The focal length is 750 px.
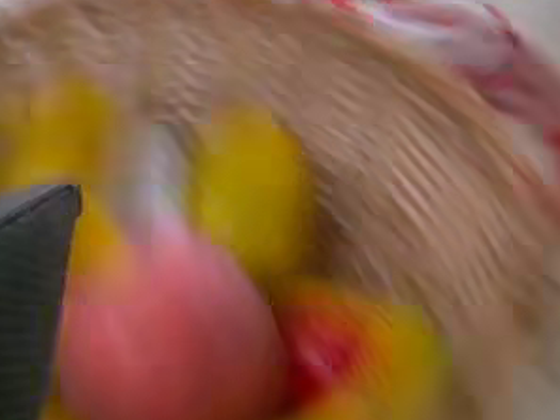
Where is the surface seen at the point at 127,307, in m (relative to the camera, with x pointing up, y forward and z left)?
(-0.024, 0.184, 0.037)

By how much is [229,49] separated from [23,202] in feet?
0.675

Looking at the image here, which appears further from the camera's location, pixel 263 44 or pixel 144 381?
pixel 263 44

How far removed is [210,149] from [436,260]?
95 millimetres

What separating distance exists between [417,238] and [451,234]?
16 millimetres

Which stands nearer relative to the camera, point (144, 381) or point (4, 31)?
point (144, 381)

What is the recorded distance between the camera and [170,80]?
0.942 feet

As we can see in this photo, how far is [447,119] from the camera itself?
230 millimetres

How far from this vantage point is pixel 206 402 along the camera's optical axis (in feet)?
0.602

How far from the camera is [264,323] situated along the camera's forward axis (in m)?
0.205

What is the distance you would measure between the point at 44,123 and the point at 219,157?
63 millimetres

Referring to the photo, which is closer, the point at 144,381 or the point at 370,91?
the point at 144,381

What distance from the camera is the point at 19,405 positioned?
0.079 m

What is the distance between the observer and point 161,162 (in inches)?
10.75

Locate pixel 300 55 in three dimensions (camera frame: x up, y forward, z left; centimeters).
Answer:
(5.7, 27.3, -0.8)

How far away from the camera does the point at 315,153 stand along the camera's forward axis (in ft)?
0.923

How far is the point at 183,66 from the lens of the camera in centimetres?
28.5

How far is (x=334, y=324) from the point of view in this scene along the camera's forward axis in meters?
0.216

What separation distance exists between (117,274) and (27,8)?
0.111 metres

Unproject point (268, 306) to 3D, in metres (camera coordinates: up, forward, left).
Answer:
(-0.028, 0.219, 0.003)

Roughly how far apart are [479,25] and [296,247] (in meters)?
0.231
